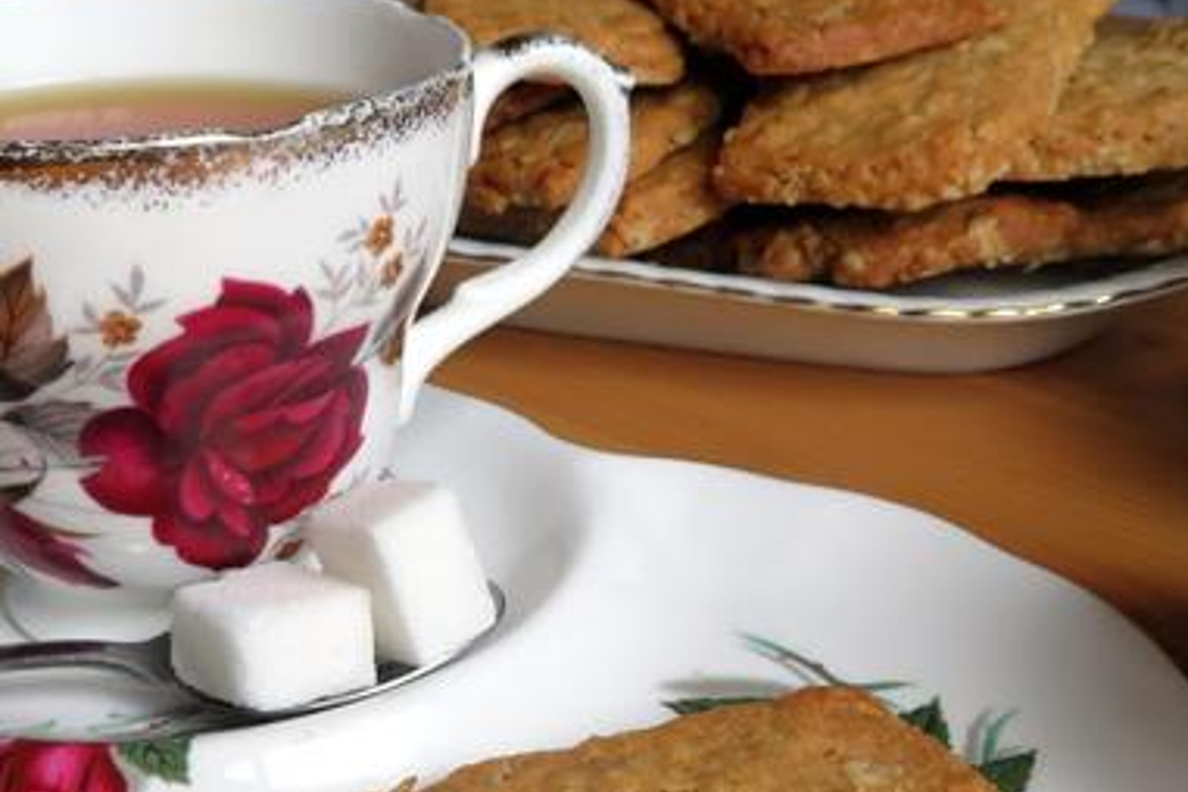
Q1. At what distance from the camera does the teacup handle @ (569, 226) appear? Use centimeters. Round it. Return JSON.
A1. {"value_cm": 34}

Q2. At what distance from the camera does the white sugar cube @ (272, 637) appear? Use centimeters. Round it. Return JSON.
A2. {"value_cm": 28}

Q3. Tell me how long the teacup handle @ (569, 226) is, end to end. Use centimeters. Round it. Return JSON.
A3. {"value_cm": 5}

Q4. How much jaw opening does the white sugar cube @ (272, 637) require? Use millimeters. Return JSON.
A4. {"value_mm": 14}

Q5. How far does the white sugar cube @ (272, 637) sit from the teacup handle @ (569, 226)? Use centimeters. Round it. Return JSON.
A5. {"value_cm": 8}

